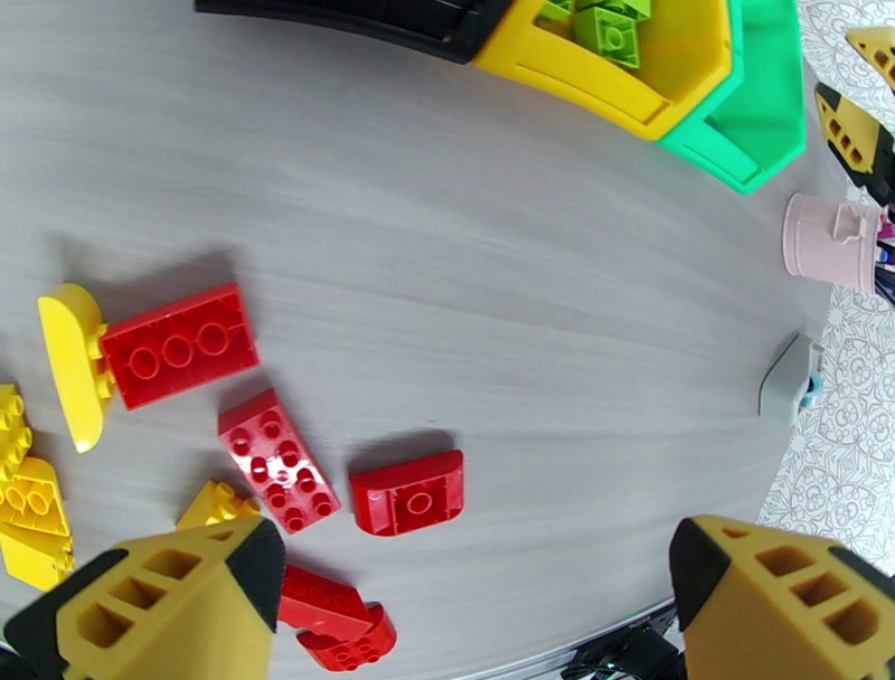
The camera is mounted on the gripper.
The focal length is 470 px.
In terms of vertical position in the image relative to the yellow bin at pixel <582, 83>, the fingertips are further down.
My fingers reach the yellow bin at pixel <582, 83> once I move 55 mm right, 98 mm up and 166 mm forward.
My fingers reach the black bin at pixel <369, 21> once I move 37 mm left, 121 mm up and 128 mm forward.
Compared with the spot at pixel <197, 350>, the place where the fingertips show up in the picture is lower.
